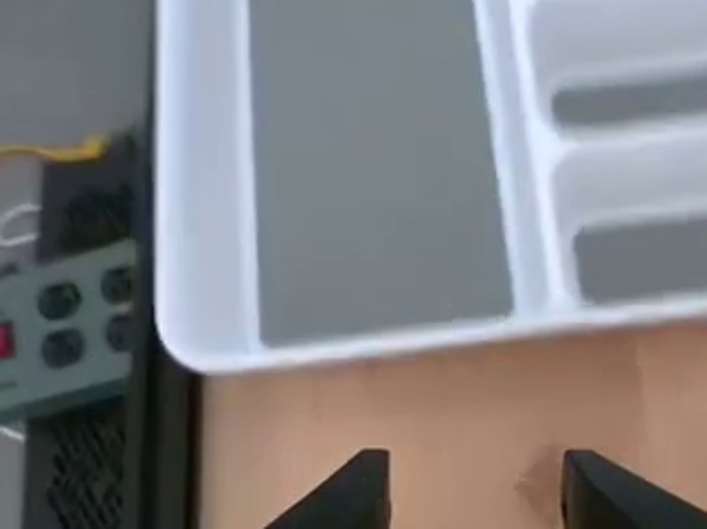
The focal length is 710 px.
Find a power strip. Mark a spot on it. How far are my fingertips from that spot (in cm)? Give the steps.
Where the fingertips would meet: at (488, 480), depth ~ 11.0 cm
Power strip: at (49, 312), depth ~ 54.4 cm
Forward = object depth - fingertip depth = 54.4 - 11.0 = 43.4 cm
Right of the fingertips ~ -29.7 cm
Down from the fingertips ~ -5.2 cm
Distance = sqrt(forward**2 + right**2 + down**2) = sqrt(43.4**2 + (-29.7)**2 + (-5.2)**2) = 52.8 cm
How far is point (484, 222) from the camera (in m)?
0.265
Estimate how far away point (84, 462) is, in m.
0.558
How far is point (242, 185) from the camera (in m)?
0.275
